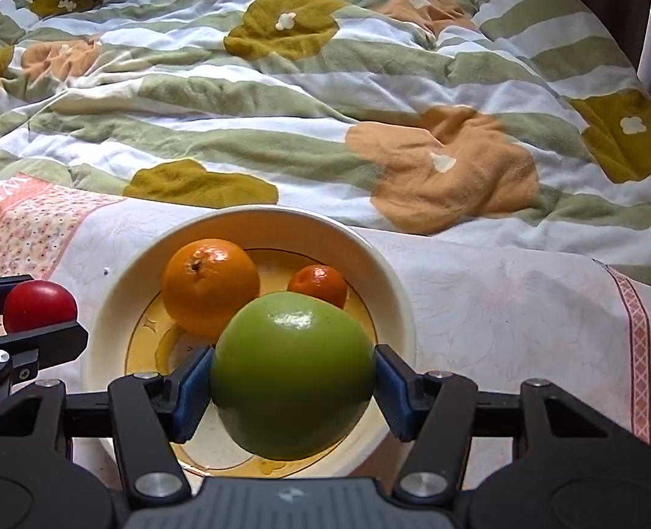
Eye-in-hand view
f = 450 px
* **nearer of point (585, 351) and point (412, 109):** Point (585, 351)
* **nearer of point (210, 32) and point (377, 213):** Point (377, 213)
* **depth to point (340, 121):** 68.4 centimetres
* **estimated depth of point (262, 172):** 64.3 centimetres
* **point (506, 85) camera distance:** 67.5 centimetres
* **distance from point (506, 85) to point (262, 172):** 43.4 centimetres
